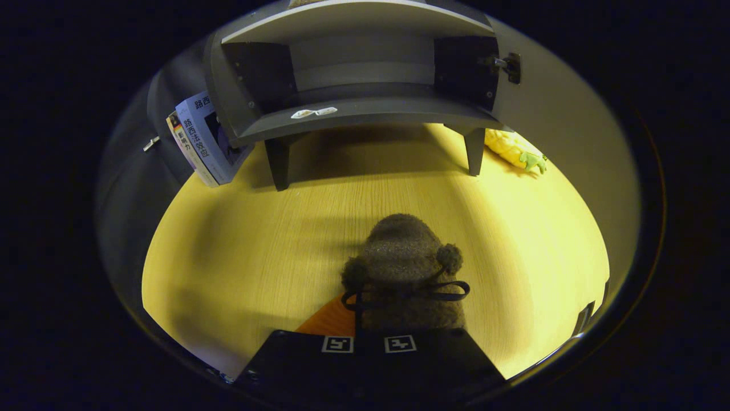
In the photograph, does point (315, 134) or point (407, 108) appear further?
point (315, 134)

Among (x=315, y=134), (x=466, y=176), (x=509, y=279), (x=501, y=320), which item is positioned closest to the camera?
(x=501, y=320)

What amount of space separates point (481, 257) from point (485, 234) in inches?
1.47

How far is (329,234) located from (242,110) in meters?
0.224

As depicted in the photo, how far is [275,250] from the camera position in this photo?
19.8cm

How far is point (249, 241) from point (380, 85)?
397 mm

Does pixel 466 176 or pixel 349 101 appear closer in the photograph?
pixel 349 101

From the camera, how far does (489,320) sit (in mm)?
134

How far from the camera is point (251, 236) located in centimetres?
21.2

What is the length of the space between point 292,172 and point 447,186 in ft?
0.824

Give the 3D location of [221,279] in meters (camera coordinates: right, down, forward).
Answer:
(-0.190, 0.097, 0.168)

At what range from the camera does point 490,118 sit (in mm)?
175

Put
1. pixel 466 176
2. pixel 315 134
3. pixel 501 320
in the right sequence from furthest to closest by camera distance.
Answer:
pixel 315 134 > pixel 466 176 > pixel 501 320

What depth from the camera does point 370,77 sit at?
31.6 centimetres

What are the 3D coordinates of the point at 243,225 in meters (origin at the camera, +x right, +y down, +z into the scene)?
(-0.180, 0.020, 0.224)

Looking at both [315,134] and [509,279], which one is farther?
[315,134]

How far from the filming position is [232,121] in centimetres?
15.5

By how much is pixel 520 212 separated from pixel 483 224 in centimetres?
9.0

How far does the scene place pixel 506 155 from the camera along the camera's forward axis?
289mm

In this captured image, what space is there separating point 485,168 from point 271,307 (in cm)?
40.6

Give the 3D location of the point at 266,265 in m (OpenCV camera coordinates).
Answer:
(-0.119, 0.070, 0.185)

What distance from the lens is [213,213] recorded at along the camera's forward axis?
0.241 meters

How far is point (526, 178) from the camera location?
27.9 centimetres
